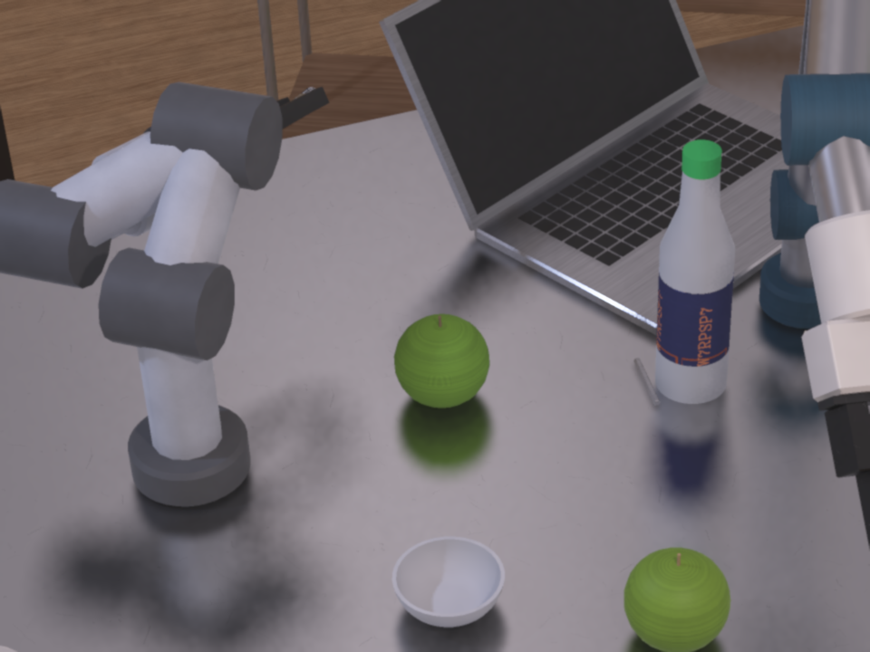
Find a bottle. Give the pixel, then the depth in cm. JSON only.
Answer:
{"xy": [695, 285], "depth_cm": 166.2}

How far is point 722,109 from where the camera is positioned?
206.9cm

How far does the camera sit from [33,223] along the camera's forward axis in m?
1.600

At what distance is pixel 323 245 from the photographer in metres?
1.933

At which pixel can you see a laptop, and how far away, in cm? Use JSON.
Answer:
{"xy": [583, 135], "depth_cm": 200.7}

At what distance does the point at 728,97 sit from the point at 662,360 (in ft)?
1.479

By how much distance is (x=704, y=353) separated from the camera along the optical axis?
1.705 m

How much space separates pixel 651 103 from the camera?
2.061m

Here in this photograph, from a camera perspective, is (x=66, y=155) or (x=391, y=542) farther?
(x=66, y=155)

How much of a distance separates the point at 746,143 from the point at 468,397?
1.526ft

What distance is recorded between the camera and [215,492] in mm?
1656

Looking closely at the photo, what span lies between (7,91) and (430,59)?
1999 mm

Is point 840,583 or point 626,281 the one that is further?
point 626,281

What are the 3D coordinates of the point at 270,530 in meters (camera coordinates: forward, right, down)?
(1.637, -0.128, 0.160)

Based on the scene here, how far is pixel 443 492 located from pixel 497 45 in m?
0.489

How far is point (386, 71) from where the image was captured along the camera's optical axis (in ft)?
9.483

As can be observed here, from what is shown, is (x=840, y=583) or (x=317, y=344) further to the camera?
(x=317, y=344)

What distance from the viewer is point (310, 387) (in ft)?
5.818

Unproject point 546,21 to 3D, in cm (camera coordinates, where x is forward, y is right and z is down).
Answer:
(198.7, 10.5, -28.9)
